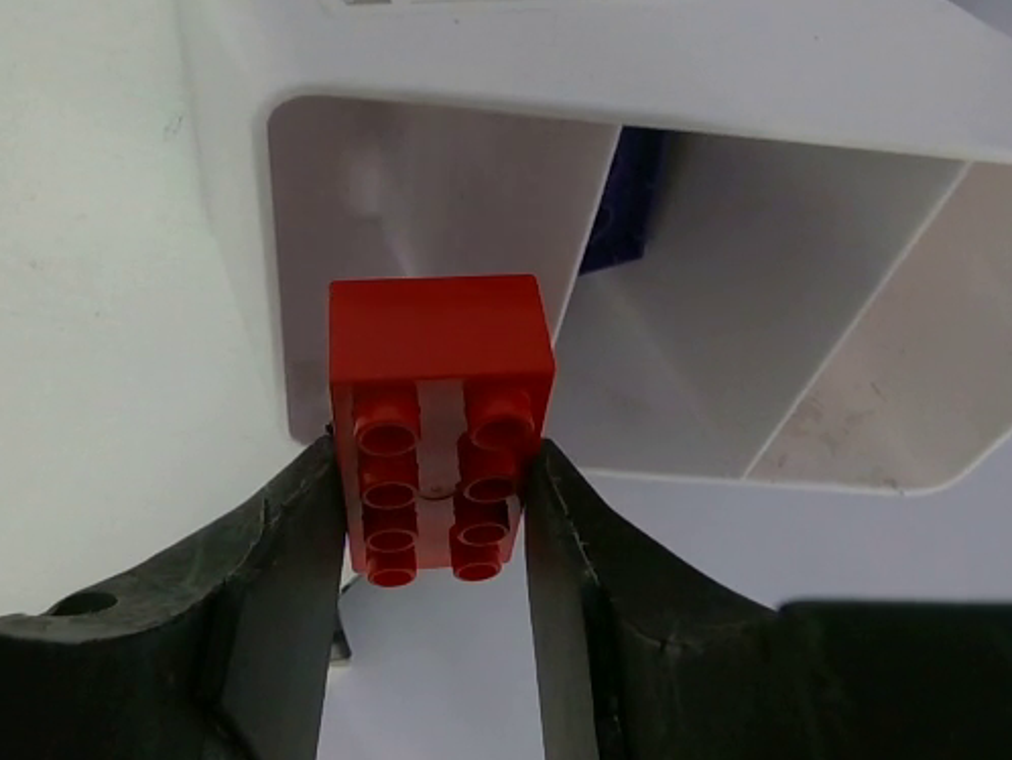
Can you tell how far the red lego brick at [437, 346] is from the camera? 11.5 cm
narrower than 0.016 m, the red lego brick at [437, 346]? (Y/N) N
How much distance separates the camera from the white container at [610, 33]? 13.0 cm
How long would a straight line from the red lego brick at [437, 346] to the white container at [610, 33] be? 6.0 cm
